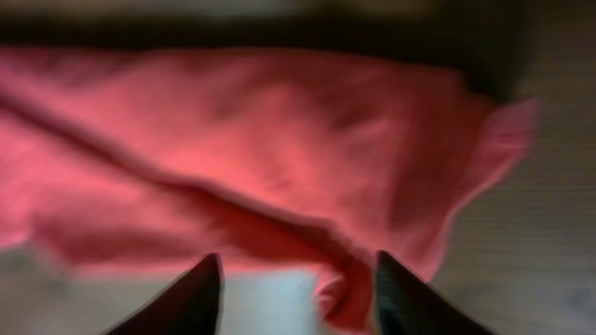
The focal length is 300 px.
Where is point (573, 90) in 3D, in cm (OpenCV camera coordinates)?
(12.0, -3.3, 13.0)

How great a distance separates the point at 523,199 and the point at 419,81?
0.104 metres

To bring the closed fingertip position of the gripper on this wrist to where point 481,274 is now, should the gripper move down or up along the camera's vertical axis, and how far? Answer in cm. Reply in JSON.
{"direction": "down", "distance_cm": 3.7}

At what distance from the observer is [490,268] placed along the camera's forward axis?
0.196m

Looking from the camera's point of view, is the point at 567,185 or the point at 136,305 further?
the point at 136,305

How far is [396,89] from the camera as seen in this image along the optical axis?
0.372 ft

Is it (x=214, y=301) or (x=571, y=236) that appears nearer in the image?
(x=214, y=301)

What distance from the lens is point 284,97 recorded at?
0.382ft

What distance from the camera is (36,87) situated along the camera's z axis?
5.39 inches

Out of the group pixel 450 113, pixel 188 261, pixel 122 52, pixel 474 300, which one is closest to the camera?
pixel 450 113

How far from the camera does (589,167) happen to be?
14.9 centimetres

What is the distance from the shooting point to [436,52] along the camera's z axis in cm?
12.7

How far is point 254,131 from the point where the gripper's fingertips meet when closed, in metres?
0.061

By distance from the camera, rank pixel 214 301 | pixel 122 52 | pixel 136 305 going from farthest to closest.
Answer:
pixel 136 305 > pixel 122 52 > pixel 214 301

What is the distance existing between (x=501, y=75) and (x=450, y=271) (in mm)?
132

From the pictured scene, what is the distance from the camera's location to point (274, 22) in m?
0.126

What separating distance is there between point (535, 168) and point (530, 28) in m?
0.072

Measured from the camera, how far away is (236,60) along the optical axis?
0.387ft

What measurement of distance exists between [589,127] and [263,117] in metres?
0.149

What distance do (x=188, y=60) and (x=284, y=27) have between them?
0.042 meters

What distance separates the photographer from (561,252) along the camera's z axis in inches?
7.15

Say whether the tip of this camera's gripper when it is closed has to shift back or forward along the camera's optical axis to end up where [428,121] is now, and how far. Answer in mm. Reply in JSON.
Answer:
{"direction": "forward", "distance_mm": 22}

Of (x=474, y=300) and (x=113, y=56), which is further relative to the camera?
(x=474, y=300)

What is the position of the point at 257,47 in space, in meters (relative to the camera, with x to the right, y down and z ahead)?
(-0.017, -0.052, 0.133)

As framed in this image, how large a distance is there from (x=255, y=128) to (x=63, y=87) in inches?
3.58

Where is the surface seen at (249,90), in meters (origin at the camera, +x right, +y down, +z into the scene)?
(-0.018, -0.030, 0.118)

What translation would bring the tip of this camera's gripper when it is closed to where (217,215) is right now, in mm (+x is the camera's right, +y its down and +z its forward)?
(-40, -9, 62)
